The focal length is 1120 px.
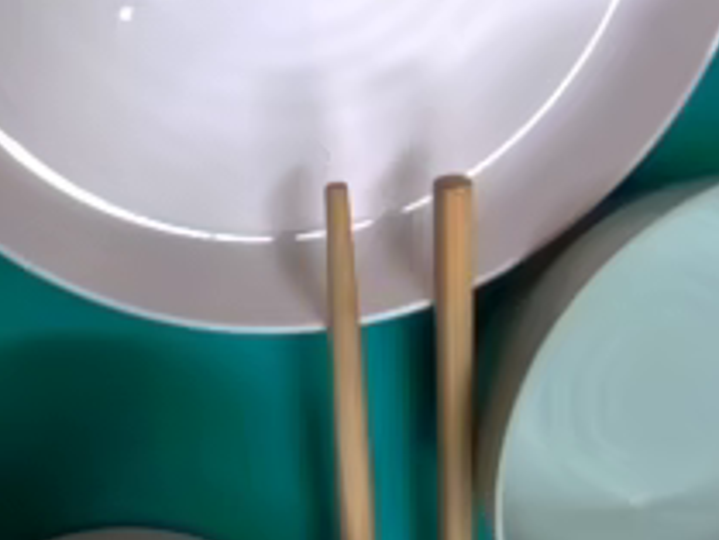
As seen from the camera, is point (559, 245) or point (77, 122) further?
point (559, 245)

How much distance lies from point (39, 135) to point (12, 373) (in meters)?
0.051

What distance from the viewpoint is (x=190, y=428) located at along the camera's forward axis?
239 millimetres

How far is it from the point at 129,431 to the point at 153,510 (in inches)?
0.78

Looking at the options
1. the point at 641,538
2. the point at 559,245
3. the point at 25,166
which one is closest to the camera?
the point at 25,166

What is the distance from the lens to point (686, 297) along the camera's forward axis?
259 mm

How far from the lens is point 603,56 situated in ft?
0.773

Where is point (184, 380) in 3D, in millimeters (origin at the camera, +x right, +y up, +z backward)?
(-38, -24, -237)

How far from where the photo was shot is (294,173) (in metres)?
0.228

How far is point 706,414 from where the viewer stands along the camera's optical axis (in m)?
0.271

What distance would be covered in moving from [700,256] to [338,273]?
0.091 meters

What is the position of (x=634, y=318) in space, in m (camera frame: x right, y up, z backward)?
(0.061, -0.011, -0.257)

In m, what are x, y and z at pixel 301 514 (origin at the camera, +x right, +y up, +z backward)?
(-0.014, -0.055, -0.252)

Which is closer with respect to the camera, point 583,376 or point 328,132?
point 328,132

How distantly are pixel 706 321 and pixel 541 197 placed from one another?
5.9cm

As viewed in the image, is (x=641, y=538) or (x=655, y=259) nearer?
(x=655, y=259)

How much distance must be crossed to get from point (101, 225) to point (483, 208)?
78mm

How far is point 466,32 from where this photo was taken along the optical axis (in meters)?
0.230

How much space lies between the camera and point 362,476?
8.83 inches

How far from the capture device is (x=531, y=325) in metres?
0.217

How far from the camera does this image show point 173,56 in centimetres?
21.6

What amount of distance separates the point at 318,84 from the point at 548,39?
0.049 m

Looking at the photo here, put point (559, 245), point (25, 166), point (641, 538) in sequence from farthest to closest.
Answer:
1. point (641, 538)
2. point (559, 245)
3. point (25, 166)
